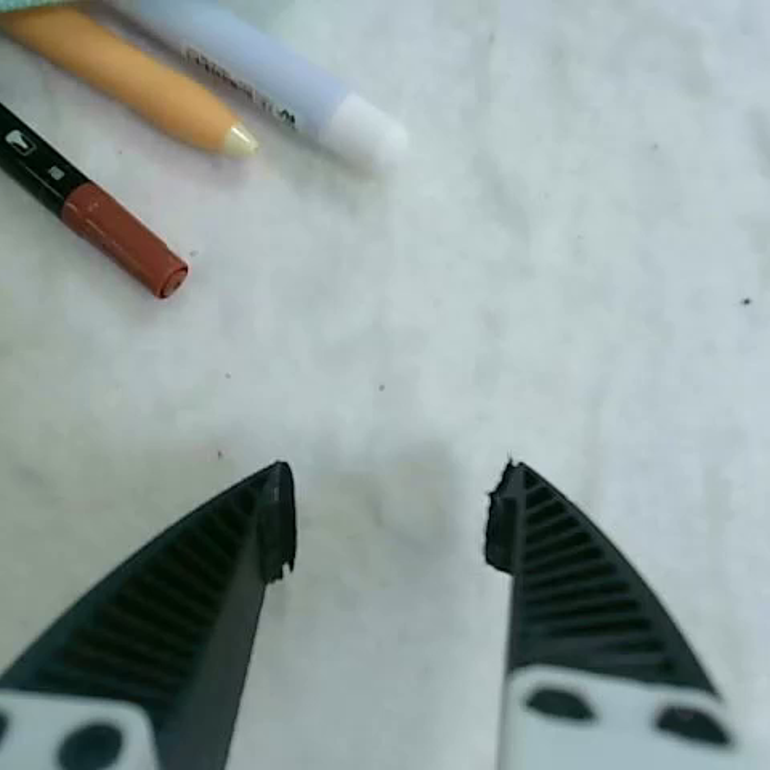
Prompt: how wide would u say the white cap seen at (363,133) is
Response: around 0.7 in

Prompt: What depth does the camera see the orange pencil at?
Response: around 6.4 in

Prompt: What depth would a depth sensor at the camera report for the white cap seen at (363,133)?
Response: around 6.3 in

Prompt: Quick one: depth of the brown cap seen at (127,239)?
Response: around 6.0 in

